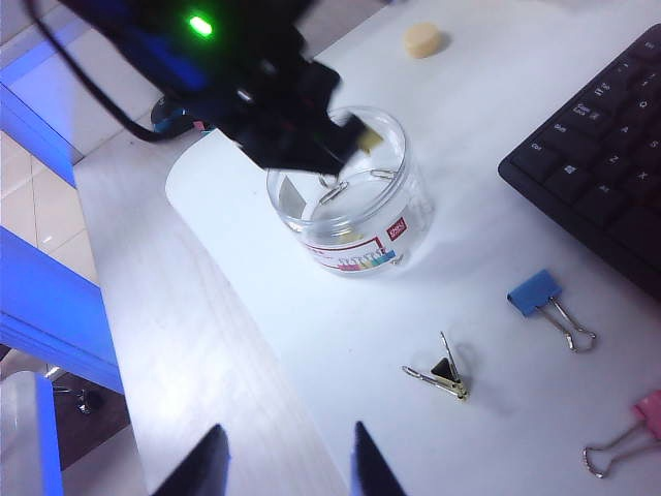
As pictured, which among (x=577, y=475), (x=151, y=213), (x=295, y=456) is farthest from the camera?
(x=151, y=213)

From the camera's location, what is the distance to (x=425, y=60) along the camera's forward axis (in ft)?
1.39

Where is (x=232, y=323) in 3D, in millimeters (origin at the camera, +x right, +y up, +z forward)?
(-92, -69, 418)

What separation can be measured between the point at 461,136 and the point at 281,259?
0.17 meters

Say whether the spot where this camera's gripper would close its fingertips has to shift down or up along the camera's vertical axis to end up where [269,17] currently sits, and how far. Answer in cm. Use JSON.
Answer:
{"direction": "up", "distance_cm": 13.5}

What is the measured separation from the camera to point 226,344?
1.342 feet

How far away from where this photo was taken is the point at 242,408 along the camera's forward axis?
37.1cm

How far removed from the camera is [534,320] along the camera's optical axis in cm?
26.8

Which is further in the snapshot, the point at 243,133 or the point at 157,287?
the point at 157,287

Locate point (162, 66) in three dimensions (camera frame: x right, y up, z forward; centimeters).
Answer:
(-7.2, 7.5, 19.7)

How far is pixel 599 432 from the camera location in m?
0.23

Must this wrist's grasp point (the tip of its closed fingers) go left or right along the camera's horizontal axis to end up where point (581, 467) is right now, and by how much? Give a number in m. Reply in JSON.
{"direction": "right", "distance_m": 0.126}

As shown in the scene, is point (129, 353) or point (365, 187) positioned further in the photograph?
point (129, 353)

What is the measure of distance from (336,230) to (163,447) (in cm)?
23.9

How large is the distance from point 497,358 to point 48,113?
2.020 ft

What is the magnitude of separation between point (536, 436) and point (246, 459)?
21.0 cm

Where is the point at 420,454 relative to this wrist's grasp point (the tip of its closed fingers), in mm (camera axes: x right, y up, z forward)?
(54, -75, 159)

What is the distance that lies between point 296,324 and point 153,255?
0.25 m

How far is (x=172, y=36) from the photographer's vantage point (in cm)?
18.7

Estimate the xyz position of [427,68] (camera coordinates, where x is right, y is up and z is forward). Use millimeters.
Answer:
(80, 157, 416)

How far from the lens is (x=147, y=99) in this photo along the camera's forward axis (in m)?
0.65

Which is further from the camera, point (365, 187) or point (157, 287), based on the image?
point (157, 287)

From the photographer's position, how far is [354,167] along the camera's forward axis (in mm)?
383

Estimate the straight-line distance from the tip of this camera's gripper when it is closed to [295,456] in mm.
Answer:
265

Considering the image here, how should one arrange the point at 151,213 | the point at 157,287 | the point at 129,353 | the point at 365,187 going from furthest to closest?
the point at 151,213 → the point at 157,287 → the point at 129,353 → the point at 365,187

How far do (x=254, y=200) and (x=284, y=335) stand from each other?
13.7cm

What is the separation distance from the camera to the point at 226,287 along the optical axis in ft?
1.45
